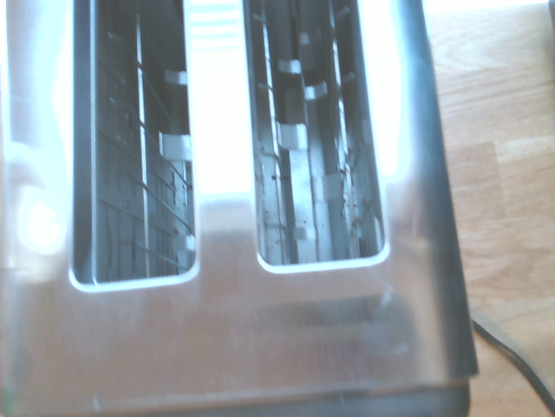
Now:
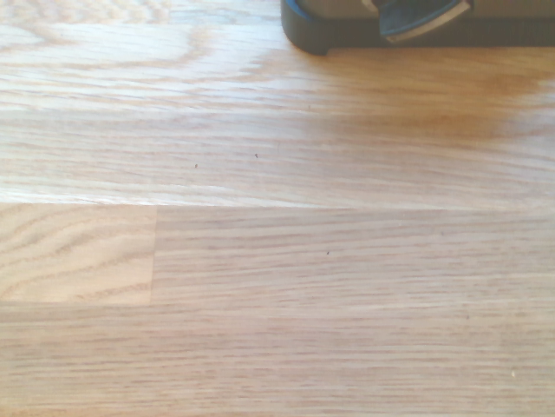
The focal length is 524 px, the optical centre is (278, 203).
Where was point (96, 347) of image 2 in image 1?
out of view
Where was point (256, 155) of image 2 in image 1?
out of view
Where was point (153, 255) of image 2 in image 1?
out of view
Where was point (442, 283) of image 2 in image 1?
out of view
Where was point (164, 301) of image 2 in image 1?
out of view
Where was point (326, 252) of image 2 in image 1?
out of view
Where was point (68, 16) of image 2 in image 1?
out of view
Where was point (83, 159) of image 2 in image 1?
out of view
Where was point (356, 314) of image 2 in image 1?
out of view
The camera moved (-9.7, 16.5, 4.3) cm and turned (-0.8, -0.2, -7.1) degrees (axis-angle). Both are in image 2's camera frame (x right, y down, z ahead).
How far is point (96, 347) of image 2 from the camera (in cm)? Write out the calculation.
Same point in image 1: out of view, so can't triangulate
Depth ≈ 26.4 cm
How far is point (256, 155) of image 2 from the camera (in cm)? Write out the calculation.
Same point in image 1: out of view, so can't triangulate
Depth ≈ 27.8 cm
